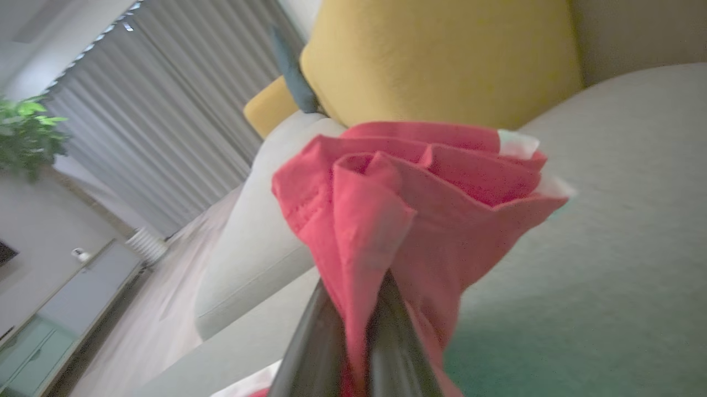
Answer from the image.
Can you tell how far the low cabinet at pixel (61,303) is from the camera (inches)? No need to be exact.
Roughly 72 inches
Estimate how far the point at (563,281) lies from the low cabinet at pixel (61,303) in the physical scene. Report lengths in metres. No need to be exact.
Roughly 2.82 metres
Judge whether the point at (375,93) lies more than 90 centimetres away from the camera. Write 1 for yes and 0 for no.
0
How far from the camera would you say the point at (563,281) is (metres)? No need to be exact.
Roughly 0.17 metres
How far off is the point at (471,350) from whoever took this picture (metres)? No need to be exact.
Roughly 0.17 metres
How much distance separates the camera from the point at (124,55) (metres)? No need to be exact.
Roughly 2.76 metres
